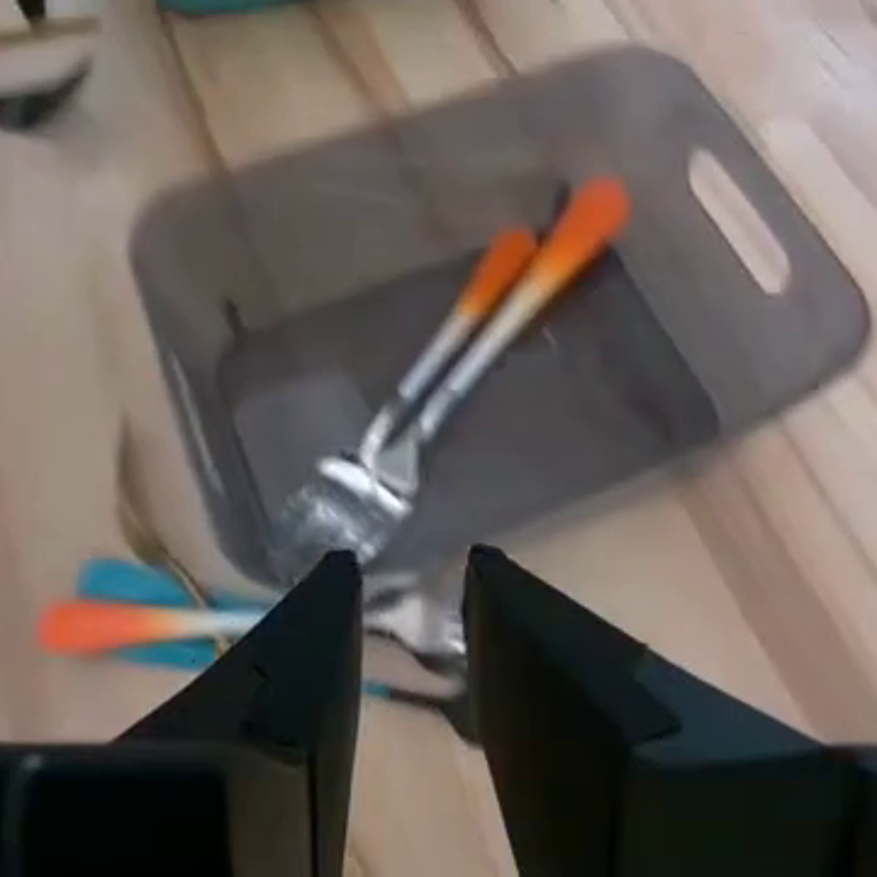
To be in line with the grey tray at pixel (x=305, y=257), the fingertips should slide 2.7 centimetres to the left.
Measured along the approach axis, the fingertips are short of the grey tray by 23.3 centimetres.
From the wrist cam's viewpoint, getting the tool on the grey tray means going up.
